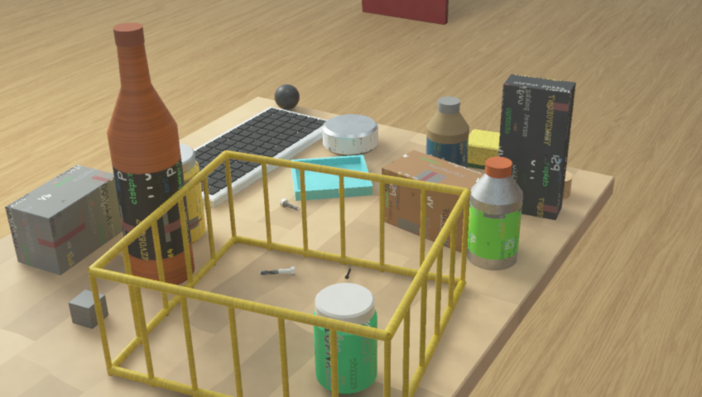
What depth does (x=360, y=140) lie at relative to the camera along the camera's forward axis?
4.280 ft

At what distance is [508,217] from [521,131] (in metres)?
0.147

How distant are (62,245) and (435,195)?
448 millimetres

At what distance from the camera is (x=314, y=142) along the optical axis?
1356 millimetres

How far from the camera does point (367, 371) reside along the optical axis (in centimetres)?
84.2

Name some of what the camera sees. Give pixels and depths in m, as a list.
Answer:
- tray (329, 183): 1.235 m
- box (64, 219): 1.031 m

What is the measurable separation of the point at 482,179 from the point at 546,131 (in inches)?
5.20

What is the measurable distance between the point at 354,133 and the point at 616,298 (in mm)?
1280

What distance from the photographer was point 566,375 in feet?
6.736

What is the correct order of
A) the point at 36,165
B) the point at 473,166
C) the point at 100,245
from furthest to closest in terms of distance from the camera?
the point at 36,165 → the point at 473,166 → the point at 100,245

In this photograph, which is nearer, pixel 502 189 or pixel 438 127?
pixel 502 189

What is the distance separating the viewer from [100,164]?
3080 mm

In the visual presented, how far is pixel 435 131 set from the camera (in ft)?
3.859

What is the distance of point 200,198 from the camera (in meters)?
1.091

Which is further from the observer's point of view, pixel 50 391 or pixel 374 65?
pixel 374 65

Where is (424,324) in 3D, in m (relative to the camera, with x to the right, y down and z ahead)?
(0.071, 0.122, 0.846)

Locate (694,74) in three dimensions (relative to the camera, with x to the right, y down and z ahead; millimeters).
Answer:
(1465, -528, 3746)

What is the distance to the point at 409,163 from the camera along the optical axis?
43.95 inches
